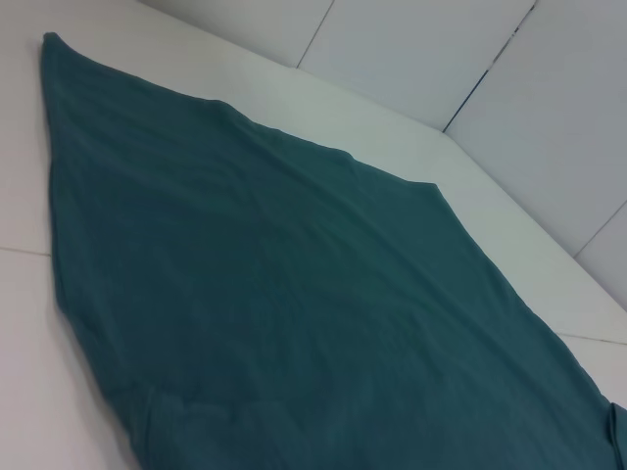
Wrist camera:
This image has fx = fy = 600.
What's the range from the camera to point (x=443, y=258)? about 66 cm
Looking at this photo, what's the depth of point (x=359, y=92)? about 108 cm
Is it point (x=563, y=443) or point (x=334, y=204) that's farther from the camera? point (x=334, y=204)
